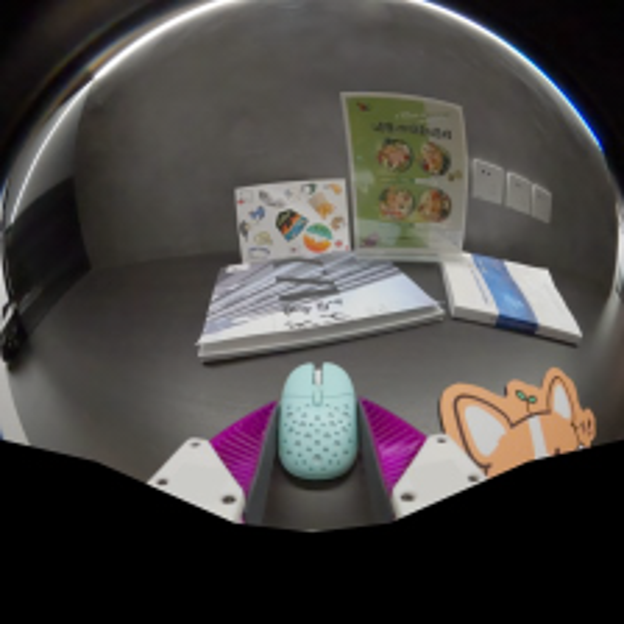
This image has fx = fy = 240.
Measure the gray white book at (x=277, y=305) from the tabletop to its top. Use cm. 2.0 cm.
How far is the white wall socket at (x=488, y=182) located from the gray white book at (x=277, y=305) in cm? 50.4 cm.
